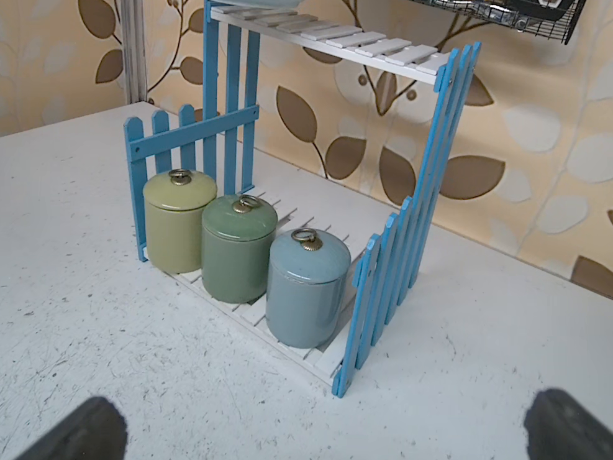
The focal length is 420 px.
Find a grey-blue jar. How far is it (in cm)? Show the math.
Pixel: (310, 257)
Edges: (292, 346), (315, 229)
Apparent size = √((315 − 292)² + (346 − 229)²) = 119 px
Physical size ≈ 11.3 cm
Distance = focal length × physical size / apparent size = 420 × 11.3 / 119 = 39.9 cm
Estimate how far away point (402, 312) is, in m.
0.513
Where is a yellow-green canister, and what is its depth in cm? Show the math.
Pixel: (178, 193)
Edges: (180, 170), (180, 273)
Apparent size = 273 − 170 = 103 px
Physical size ≈ 11.1 cm
Distance = focal length × physical size / apparent size = 420 × 11.1 / 103 = 45.3 cm
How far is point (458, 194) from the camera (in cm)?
68.4
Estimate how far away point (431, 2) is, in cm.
46.4
